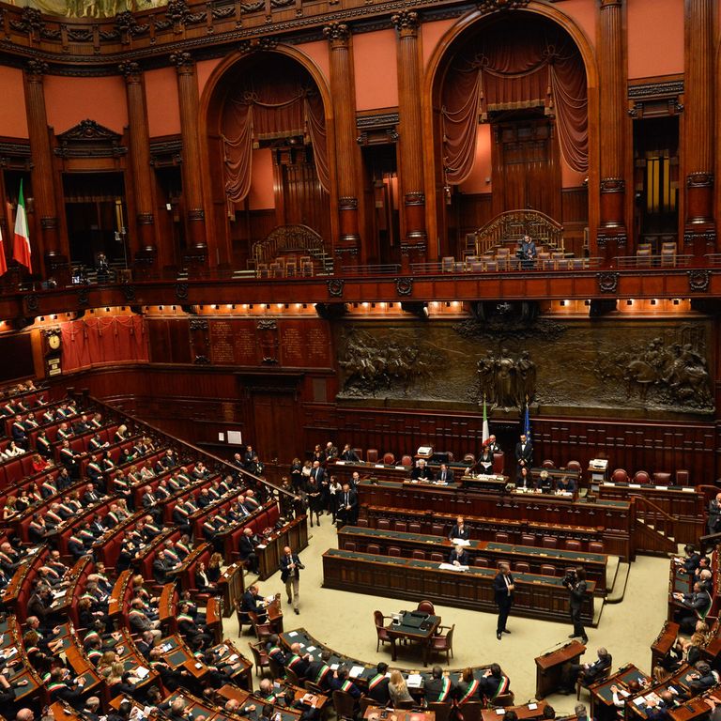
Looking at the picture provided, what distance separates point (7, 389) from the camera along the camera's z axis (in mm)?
18422

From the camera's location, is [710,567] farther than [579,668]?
Yes

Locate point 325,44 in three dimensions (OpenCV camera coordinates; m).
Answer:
(-0.83, -7.49, 18.77)

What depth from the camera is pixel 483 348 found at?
1722cm

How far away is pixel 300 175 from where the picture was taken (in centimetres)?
2170

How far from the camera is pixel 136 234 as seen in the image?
21.3 meters

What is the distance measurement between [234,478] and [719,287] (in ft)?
34.9

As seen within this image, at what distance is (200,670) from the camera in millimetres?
9758

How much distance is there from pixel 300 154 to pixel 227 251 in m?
3.35

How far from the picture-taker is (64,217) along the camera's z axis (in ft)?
67.6

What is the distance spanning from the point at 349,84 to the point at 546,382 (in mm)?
8272

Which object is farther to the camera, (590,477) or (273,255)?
(273,255)

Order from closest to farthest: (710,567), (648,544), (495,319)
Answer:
(710,567)
(648,544)
(495,319)

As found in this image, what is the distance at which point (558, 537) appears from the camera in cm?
1396

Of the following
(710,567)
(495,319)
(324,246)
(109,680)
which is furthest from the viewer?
(324,246)

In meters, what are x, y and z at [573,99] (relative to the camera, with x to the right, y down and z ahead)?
(4.68, -5.74, 17.44)

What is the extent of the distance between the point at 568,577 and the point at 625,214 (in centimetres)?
840

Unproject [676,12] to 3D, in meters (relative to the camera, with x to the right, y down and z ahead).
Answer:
(6.25, -6.88, 15.67)

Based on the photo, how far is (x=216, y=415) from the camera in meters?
20.2

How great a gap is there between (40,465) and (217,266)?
23.8 feet

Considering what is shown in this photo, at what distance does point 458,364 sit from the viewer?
17484mm

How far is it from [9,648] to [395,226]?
14.4 m
